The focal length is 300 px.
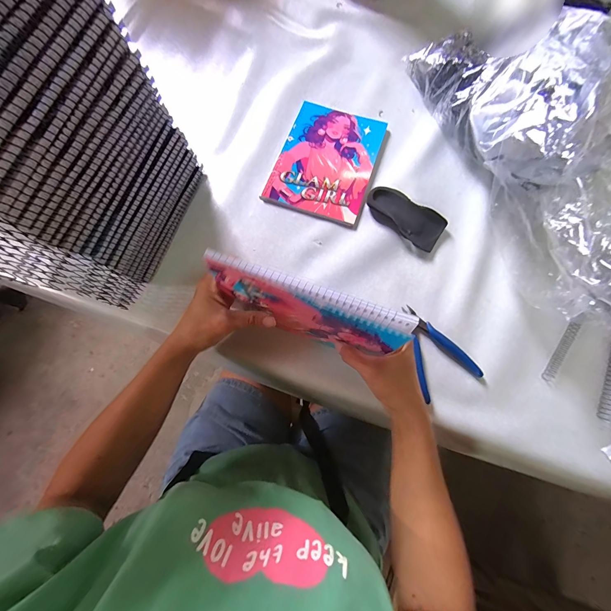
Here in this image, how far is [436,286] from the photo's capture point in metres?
0.419

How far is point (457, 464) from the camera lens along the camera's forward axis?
1.305 metres

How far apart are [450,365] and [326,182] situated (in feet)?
1.040

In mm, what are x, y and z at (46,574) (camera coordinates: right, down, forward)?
(-162, 168, 185)

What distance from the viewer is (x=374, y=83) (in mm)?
520

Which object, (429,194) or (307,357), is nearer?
(307,357)

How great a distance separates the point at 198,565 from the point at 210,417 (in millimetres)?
306

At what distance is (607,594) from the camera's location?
39.21 inches

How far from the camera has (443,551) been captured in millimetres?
275

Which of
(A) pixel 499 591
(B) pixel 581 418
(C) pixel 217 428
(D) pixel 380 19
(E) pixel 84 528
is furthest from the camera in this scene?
(A) pixel 499 591

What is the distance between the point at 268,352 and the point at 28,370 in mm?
1254

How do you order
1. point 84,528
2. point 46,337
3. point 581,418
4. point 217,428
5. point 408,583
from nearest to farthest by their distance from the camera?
point 84,528 < point 408,583 < point 581,418 < point 217,428 < point 46,337

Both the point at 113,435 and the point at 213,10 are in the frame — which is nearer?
the point at 113,435

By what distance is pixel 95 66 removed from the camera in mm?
245

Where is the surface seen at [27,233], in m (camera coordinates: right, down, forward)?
(-0.220, -0.057, 0.234)

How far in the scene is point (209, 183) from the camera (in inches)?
18.07

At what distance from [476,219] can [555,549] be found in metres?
1.263

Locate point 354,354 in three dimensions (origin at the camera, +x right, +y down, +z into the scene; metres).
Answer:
(0.054, 0.054, 0.322)

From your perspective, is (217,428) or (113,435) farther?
(217,428)

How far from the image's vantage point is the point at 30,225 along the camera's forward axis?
0.234 m

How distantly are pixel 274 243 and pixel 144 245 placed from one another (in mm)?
171

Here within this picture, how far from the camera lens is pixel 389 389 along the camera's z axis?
0.990 feet

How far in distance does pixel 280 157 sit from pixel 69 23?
0.925 feet
